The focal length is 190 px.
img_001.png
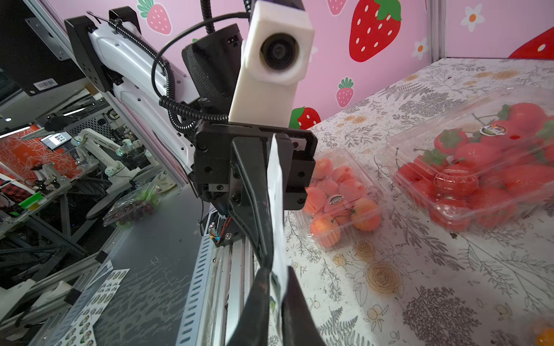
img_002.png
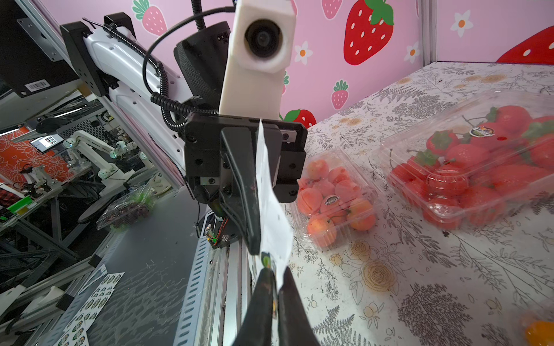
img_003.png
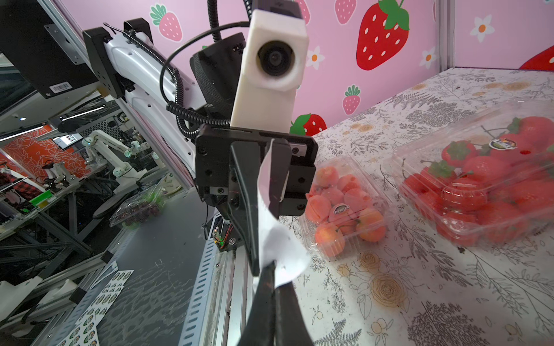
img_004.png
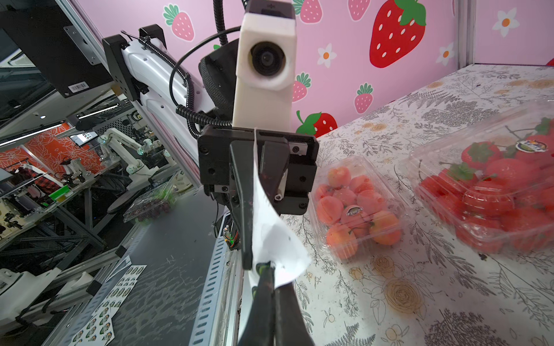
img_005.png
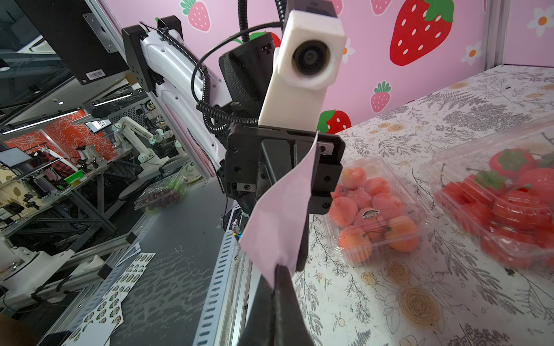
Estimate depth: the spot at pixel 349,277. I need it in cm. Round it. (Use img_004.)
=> 28 cm
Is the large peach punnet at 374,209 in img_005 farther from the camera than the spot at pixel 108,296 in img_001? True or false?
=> false
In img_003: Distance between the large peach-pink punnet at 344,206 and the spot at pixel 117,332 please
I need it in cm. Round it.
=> 48 cm
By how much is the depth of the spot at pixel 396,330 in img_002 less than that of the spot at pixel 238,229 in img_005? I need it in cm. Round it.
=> 23 cm
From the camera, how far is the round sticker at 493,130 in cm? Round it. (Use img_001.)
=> 24 cm
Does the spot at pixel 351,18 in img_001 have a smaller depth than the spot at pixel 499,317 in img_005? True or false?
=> false
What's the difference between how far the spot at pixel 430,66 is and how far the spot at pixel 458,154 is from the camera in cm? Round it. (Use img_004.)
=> 39 cm
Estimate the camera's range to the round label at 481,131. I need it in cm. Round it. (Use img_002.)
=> 25 cm
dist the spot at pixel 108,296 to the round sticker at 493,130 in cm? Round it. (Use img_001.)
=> 77 cm
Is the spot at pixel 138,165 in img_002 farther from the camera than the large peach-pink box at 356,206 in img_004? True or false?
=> true
